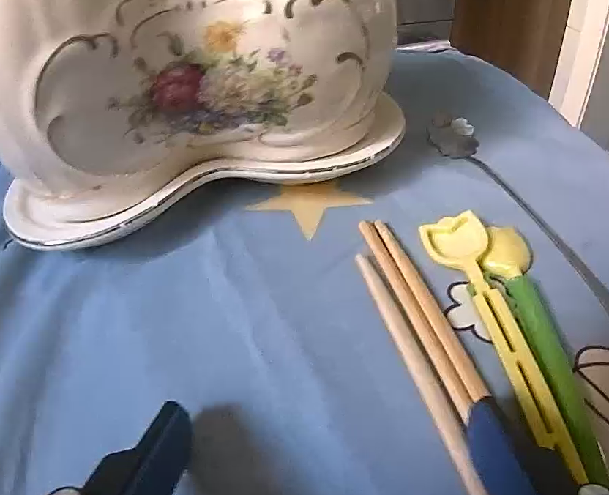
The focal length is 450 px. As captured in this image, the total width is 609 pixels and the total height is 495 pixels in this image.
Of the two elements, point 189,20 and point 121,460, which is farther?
point 189,20

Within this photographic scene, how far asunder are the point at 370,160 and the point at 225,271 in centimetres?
7.1

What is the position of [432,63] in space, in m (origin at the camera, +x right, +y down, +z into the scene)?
(0.087, -0.130, 0.288)

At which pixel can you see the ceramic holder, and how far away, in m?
(170, 35), 0.127 m

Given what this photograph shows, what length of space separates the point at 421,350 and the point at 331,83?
94 mm

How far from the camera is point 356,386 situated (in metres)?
0.128

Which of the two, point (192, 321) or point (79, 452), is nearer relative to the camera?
point (79, 452)

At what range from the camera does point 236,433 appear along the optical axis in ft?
0.388

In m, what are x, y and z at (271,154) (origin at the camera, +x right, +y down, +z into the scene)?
(-0.013, -0.036, 0.174)

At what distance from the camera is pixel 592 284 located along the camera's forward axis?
153 mm

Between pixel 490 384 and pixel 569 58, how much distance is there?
3.628ft

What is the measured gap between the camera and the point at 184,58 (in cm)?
13.4

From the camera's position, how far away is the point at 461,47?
746mm

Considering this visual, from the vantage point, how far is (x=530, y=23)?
0.807 metres

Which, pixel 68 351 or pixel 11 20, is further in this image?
pixel 68 351

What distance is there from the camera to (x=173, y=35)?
0.417 feet

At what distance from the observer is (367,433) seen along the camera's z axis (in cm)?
11.7

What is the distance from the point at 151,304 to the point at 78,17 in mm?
99
